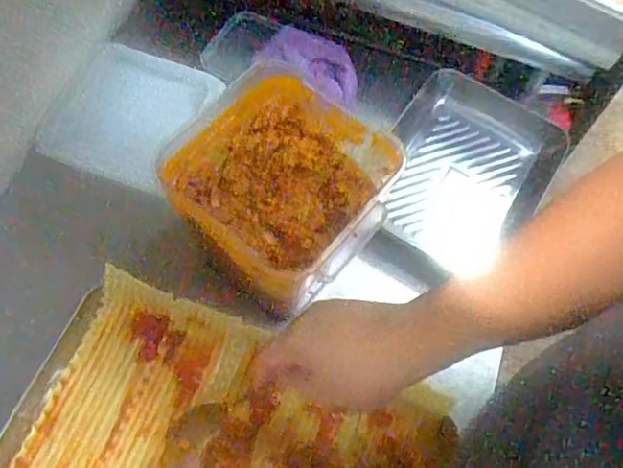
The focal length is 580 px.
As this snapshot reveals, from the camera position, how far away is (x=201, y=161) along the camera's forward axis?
0.546 meters

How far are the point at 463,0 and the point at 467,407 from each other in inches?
17.54

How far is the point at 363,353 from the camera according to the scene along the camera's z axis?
424 millimetres

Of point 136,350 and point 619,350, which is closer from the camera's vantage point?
point 619,350

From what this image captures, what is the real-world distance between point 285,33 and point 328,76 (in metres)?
0.079

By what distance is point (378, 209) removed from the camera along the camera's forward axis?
20.51 inches

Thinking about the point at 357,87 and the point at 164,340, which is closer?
the point at 164,340

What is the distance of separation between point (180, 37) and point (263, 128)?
283mm

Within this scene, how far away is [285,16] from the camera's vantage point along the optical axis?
2.377 feet

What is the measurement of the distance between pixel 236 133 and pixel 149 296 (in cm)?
18.8

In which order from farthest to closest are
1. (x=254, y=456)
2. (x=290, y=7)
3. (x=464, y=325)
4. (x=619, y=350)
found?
(x=290, y=7) → (x=254, y=456) → (x=464, y=325) → (x=619, y=350)

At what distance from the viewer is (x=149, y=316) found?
0.593m

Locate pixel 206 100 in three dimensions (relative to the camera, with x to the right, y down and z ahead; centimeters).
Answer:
(-13.2, -16.8, 72.3)

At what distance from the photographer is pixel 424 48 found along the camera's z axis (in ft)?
2.291

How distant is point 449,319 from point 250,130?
265mm

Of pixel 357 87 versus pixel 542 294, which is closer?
pixel 542 294

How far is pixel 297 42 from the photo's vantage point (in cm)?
73.3

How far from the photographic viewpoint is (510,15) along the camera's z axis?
0.647 meters

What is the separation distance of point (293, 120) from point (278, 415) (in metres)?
0.287

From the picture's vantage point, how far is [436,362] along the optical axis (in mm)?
409

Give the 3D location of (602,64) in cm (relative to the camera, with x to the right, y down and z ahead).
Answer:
(32.5, -18.9, 64.5)

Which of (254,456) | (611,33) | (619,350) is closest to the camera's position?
(619,350)

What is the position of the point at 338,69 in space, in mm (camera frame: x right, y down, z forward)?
(34, -206, 723)
